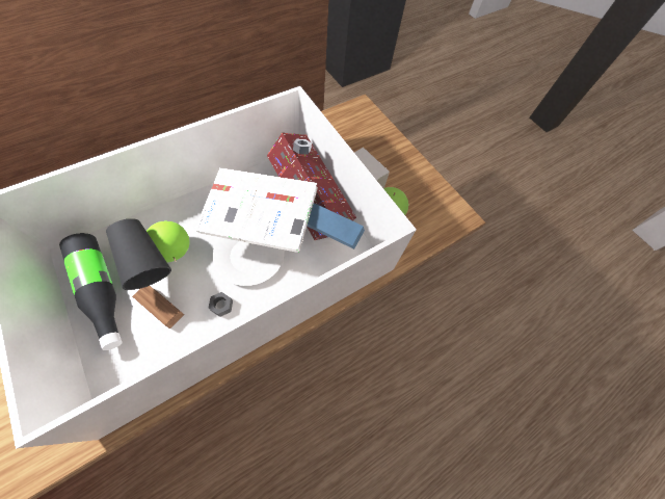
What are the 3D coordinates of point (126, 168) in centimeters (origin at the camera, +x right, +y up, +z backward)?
(-38.8, 15.2, -62.6)

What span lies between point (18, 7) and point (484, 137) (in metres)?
1.886

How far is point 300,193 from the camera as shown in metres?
0.620

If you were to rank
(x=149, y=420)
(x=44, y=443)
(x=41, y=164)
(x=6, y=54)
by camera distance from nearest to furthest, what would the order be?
(x=44, y=443) < (x=149, y=420) < (x=6, y=54) < (x=41, y=164)

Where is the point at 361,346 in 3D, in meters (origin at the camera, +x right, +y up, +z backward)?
(0.111, -0.376, -1.287)

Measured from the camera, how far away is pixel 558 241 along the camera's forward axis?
156.2 cm

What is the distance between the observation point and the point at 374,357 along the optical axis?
1.272m

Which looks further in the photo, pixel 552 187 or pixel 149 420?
pixel 552 187

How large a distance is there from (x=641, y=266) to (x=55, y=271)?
7.065 feet

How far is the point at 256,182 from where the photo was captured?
2.094 feet

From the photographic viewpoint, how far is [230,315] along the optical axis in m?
0.641

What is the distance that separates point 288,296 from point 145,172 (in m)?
0.409

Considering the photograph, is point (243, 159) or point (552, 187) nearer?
point (243, 159)

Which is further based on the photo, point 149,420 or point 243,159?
point 243,159

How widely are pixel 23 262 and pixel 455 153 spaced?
1.773m

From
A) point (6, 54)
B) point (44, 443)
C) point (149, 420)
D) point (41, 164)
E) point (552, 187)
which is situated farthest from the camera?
point (552, 187)

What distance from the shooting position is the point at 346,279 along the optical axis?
1.873 feet

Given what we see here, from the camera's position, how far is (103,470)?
41.81 inches

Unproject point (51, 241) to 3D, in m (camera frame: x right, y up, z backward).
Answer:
(-0.563, 0.016, -0.666)

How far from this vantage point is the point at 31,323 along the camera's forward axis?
0.511 metres

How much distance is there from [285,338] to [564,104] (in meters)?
1.942

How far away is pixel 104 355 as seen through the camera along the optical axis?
595 millimetres

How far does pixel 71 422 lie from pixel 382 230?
54.8 centimetres
